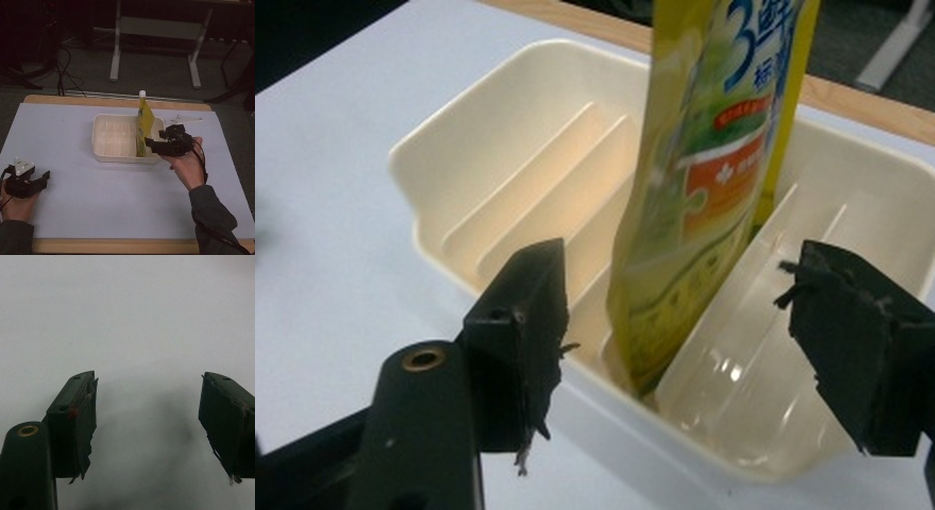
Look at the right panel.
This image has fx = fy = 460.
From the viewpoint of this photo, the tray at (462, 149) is 26 centimeters away.
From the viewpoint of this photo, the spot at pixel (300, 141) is 40 centimeters away.
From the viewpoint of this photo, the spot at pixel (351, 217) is 34 centimeters away.
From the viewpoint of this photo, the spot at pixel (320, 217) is 35 centimeters away.
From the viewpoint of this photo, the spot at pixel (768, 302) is 25 centimeters away.
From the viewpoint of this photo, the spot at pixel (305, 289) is 31 centimeters away.
